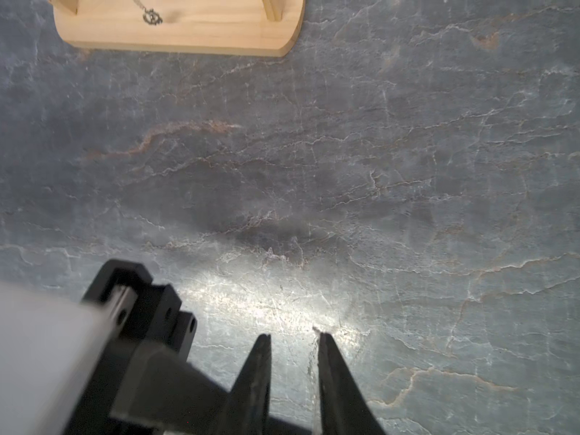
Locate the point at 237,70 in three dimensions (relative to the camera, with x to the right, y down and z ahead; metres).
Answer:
(-0.050, -0.131, 0.229)

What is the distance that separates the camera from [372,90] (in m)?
0.212

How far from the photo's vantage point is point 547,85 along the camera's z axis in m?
0.193

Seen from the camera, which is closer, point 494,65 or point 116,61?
point 494,65

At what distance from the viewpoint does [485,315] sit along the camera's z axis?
0.206 metres

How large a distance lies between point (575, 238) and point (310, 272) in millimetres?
216

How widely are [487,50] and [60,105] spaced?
41.6 centimetres

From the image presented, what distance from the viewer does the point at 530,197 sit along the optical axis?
0.649 ft

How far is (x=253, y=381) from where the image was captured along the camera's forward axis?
7.0 cm

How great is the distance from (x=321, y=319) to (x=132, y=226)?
0.209m

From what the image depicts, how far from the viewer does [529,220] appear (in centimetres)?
19.9

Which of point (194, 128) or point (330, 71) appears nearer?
point (330, 71)

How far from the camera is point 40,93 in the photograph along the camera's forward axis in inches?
10.36

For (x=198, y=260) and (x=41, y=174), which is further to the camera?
(x=41, y=174)

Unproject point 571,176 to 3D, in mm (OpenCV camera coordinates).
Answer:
(226, -30, 193)

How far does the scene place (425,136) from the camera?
8.18 inches

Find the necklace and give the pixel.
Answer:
(152, 17)

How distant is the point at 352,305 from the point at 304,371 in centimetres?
7.4
